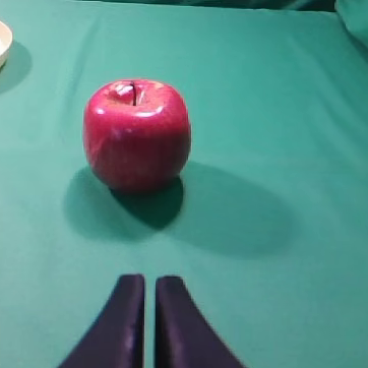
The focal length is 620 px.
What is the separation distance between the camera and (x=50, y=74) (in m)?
0.506

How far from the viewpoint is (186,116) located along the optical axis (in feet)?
1.157

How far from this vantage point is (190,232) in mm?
343

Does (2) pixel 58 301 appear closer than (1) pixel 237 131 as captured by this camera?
Yes

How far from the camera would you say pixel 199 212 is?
14.14 inches

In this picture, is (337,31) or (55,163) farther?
(337,31)

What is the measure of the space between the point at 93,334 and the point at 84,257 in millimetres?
238

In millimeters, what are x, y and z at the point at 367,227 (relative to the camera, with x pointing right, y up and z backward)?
(103, -25, -359)

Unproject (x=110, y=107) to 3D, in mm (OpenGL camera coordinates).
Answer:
(-41, 42, -339)

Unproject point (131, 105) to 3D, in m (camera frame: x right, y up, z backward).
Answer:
(-0.030, 0.045, -0.353)

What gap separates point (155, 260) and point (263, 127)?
0.169 meters

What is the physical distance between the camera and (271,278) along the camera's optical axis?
0.316 m

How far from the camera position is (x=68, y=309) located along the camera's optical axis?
0.948 ft

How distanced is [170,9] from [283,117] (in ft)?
0.828

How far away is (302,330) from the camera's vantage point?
28.8 cm

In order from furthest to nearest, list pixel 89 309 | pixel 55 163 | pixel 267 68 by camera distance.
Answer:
1. pixel 267 68
2. pixel 55 163
3. pixel 89 309

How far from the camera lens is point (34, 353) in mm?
266

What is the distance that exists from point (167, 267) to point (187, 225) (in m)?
0.038

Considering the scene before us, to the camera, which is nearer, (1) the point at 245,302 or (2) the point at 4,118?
(1) the point at 245,302

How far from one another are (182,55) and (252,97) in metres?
0.097

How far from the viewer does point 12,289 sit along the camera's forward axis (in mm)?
296

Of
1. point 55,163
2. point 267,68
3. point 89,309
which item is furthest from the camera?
point 267,68

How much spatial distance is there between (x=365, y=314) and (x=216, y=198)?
0.362 feet
